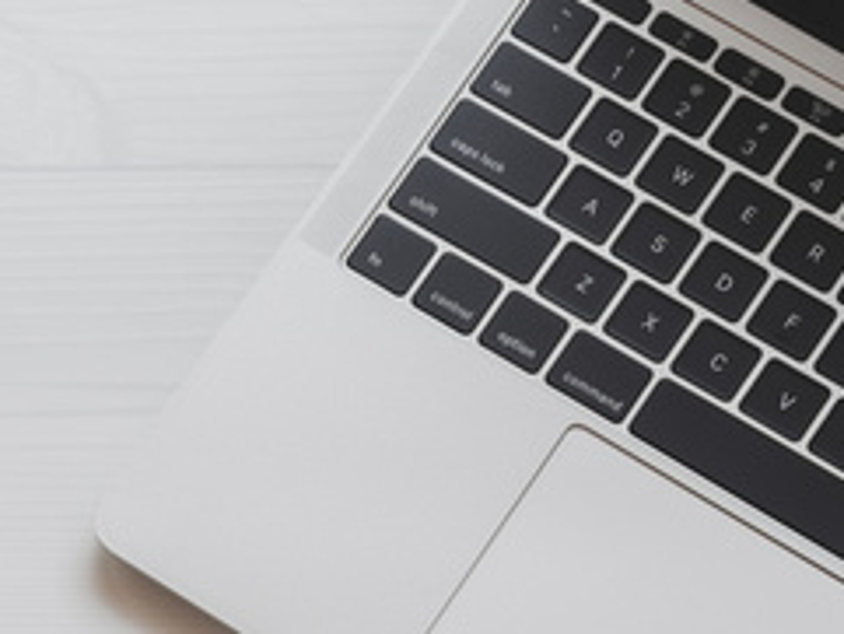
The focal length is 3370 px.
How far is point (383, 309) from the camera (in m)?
0.811
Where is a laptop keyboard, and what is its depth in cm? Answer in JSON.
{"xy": [782, 288], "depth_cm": 80.8}
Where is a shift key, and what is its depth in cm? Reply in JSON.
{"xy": [474, 218], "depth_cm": 81.7}
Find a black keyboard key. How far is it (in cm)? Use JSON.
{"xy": [793, 488], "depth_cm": 79.1}
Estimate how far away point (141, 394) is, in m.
0.828
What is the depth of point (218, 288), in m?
0.839
